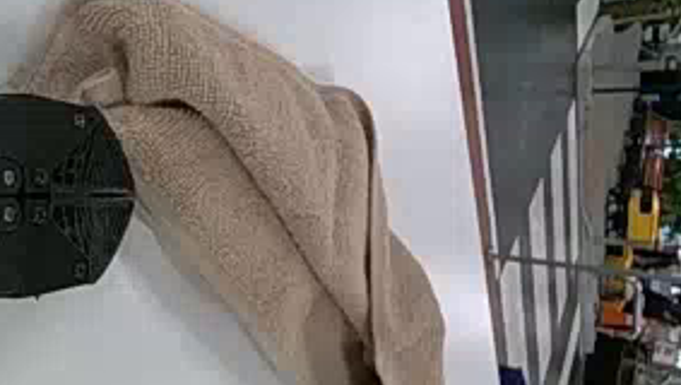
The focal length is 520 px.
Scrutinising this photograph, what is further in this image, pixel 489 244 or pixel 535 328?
pixel 535 328

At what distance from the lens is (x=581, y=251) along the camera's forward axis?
24.051 ft

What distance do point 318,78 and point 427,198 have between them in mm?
190

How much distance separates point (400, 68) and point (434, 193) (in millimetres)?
131

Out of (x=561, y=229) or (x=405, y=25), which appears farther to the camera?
(x=561, y=229)

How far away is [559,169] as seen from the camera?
18.668 feet

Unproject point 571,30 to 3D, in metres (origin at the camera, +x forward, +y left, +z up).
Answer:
(5.932, -2.548, 1.801)

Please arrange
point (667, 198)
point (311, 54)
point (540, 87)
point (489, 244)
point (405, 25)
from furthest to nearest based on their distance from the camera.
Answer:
point (667, 198)
point (540, 87)
point (489, 244)
point (405, 25)
point (311, 54)

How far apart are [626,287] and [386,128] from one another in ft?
31.205

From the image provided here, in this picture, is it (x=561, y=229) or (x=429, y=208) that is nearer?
(x=429, y=208)

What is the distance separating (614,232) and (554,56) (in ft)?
16.770

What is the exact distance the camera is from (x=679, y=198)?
9.999m

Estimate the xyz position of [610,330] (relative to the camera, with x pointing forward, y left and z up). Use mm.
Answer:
(8195, -4104, -2120)

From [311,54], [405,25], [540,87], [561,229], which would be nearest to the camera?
[311,54]

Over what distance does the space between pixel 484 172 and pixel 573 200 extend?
3680mm

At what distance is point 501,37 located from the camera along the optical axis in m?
3.691

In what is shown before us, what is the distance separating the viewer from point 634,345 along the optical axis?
860.0 centimetres

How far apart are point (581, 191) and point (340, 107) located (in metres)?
7.312

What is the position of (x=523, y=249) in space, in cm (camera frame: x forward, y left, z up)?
(454.4, -154.9, -48.3)

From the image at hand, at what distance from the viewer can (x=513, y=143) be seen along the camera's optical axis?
13.447 feet

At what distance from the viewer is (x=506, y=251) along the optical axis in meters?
4.094

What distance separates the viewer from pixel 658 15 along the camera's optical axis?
7.783 m

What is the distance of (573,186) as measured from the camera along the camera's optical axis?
6.538m
